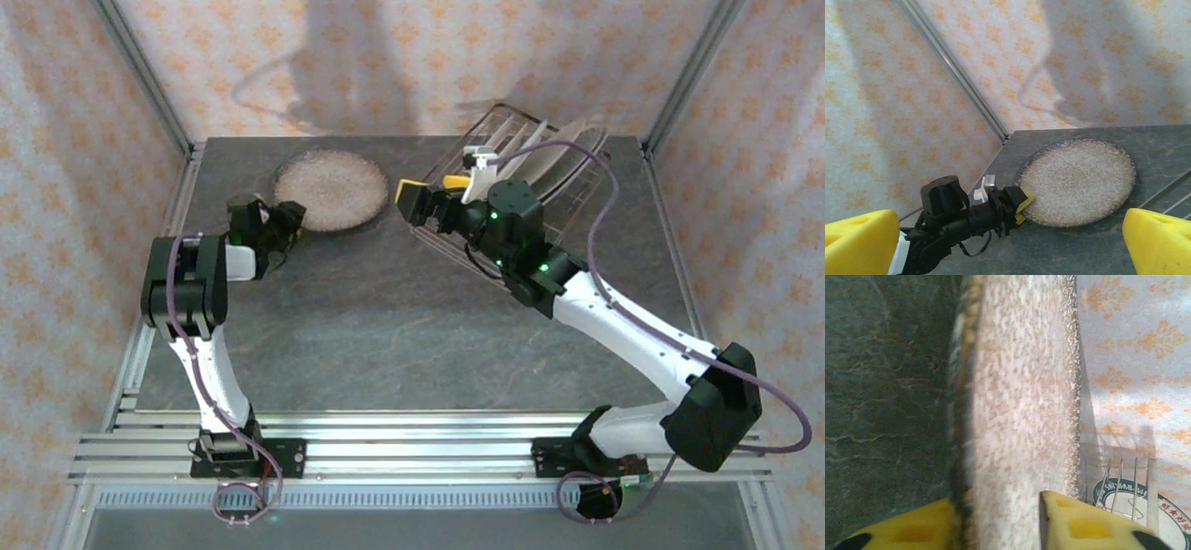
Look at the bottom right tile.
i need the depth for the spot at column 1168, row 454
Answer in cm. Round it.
Estimated at 51 centimeters.
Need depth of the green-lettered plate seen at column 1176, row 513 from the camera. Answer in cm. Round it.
I'd say 45 centimeters.
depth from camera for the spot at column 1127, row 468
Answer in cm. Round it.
Close to 54 centimeters.
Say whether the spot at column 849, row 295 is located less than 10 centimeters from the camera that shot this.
Yes
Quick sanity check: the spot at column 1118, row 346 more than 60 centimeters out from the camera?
No
